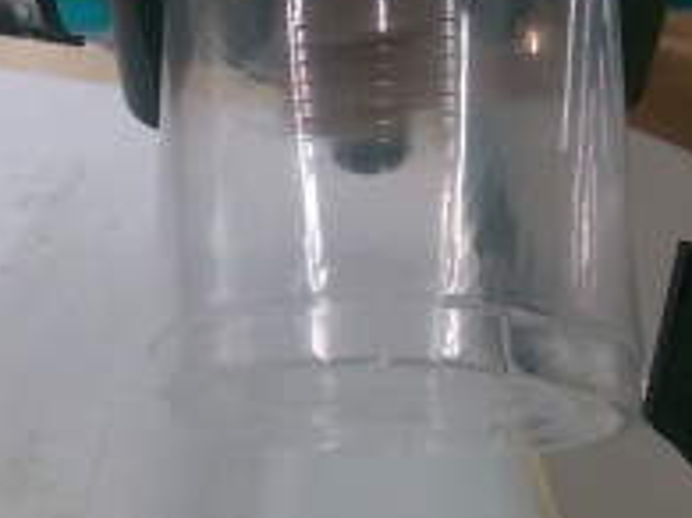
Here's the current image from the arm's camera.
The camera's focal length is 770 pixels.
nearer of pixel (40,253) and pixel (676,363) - Pixel (676,363).
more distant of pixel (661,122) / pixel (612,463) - Pixel (612,463).
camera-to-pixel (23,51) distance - 54.7 cm.
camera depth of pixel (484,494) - 26.8 cm.
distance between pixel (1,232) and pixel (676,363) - 30.1 cm.
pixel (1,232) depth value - 33.0 cm.
